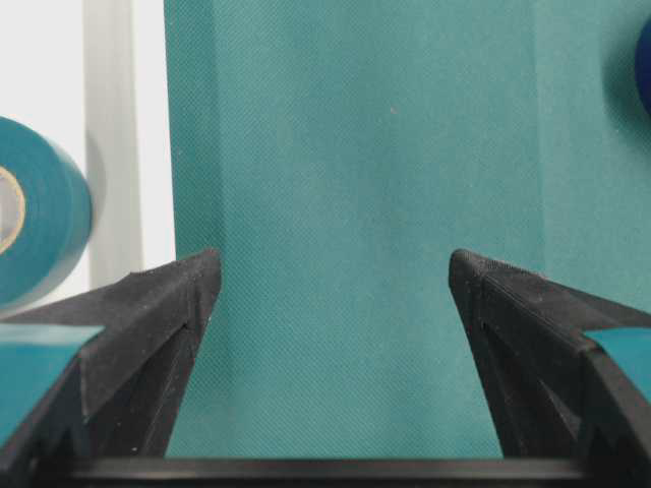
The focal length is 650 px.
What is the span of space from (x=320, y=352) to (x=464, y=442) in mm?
62

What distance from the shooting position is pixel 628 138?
0.812ft

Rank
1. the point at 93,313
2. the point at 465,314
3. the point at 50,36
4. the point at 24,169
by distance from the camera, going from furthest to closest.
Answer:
the point at 50,36
the point at 24,169
the point at 465,314
the point at 93,313

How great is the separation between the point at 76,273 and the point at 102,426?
130 mm

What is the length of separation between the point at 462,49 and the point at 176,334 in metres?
0.169

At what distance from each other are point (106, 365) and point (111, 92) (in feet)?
0.566

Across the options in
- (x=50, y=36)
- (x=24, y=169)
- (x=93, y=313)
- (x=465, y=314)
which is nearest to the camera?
(x=93, y=313)

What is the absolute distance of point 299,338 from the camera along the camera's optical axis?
0.240 m

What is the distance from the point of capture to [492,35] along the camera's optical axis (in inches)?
9.91

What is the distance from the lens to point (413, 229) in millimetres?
244

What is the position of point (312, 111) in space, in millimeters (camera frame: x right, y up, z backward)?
(-1, 50, -249)

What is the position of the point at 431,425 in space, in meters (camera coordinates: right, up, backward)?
(0.043, -0.068, -0.236)

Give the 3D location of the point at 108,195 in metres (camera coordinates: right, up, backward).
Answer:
(-0.078, 0.017, -0.244)

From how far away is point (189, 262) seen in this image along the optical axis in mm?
148

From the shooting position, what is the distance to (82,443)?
9.4 cm

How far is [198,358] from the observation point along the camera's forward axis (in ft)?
0.787

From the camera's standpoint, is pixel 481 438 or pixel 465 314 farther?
pixel 481 438

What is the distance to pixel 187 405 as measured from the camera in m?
0.238

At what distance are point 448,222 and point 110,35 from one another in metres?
0.149

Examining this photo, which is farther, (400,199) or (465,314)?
(400,199)

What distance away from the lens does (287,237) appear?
244 mm

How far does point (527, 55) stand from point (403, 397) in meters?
0.139
